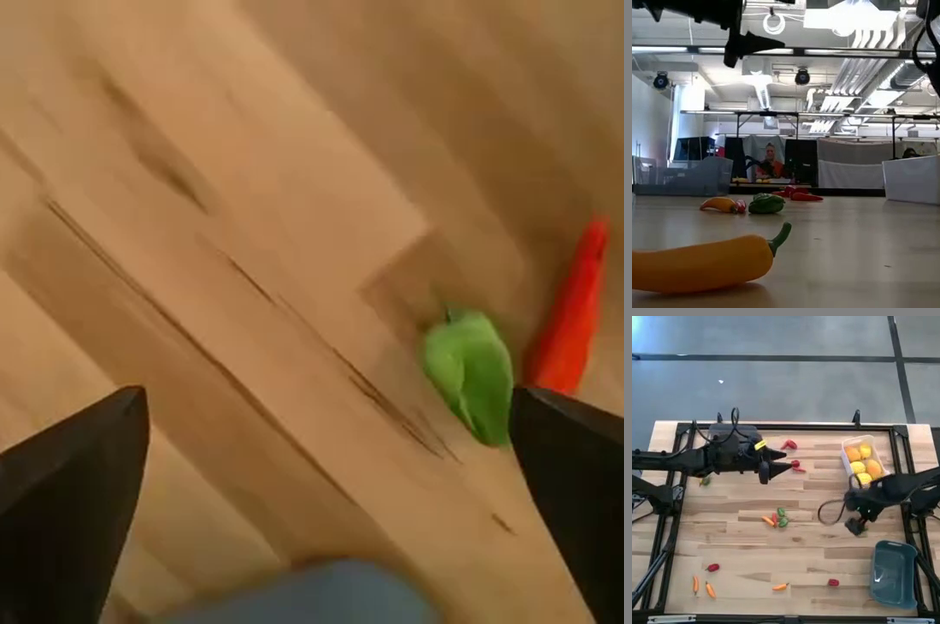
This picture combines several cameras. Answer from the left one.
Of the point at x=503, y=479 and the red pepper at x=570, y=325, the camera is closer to the red pepper at x=570, y=325.
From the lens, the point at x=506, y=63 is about 0.152 m away.
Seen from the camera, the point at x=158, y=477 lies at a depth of 0.230 m.
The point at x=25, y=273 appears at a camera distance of 0.211 m.
